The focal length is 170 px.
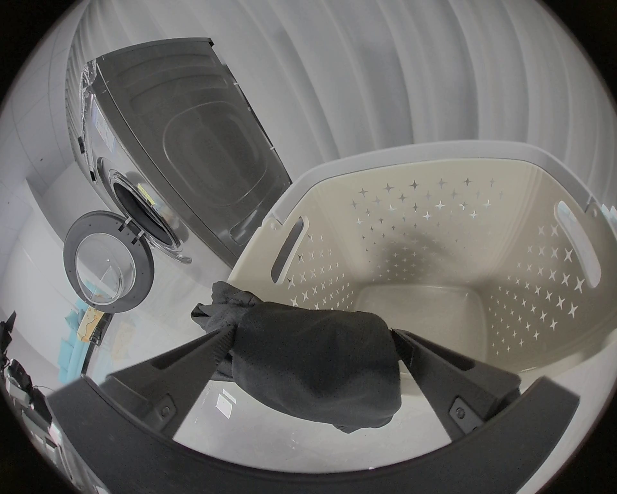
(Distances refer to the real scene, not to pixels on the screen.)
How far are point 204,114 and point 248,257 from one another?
0.41m

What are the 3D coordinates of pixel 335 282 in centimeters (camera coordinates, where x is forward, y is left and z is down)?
(33.0, -5.1, 7.1)

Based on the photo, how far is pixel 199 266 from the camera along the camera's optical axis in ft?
1.63

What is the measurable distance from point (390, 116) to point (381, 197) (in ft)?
1.09

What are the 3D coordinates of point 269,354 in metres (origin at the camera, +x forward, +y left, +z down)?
(0.081, 0.022, 0.059)

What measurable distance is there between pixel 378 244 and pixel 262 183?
37.4 centimetres

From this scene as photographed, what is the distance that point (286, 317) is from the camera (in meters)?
0.10

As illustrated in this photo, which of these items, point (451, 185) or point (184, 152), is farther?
point (184, 152)

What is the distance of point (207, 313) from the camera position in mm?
114

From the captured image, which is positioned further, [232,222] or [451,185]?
[232,222]

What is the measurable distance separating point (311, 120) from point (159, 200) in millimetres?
495

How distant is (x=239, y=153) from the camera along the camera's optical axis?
1.323 ft

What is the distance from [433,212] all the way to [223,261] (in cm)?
44.2

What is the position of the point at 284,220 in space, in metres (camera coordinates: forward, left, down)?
(0.221, 0.034, -0.035)

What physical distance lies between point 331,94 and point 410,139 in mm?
253

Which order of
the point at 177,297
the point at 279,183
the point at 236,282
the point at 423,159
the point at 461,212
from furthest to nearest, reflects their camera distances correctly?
the point at 177,297
the point at 279,183
the point at 461,212
the point at 423,159
the point at 236,282

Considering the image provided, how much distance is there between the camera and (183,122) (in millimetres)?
256

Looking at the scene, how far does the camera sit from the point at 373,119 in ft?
1.35

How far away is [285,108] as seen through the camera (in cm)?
44.2

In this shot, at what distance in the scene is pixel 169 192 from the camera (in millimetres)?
254

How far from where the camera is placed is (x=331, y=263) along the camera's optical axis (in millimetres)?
316

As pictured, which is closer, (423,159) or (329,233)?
(423,159)

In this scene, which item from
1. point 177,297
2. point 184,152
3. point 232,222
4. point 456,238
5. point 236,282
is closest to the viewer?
point 236,282
